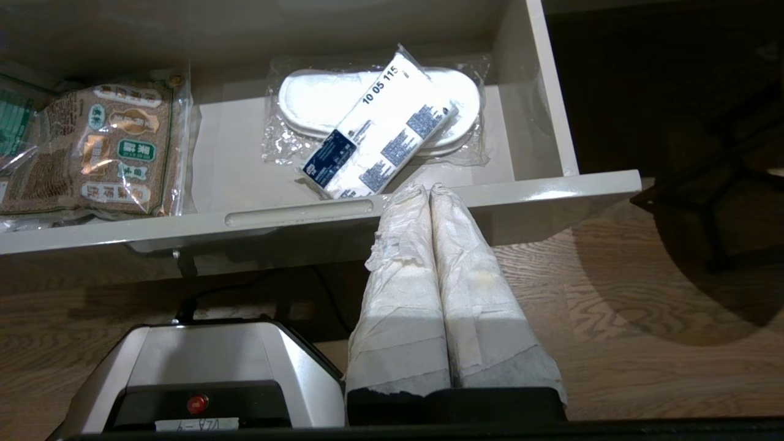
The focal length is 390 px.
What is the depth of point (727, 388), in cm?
82.7
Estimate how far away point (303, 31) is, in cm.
49.2
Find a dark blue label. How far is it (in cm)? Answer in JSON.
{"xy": [335, 150], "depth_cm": 47.2}
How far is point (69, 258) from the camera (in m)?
0.33
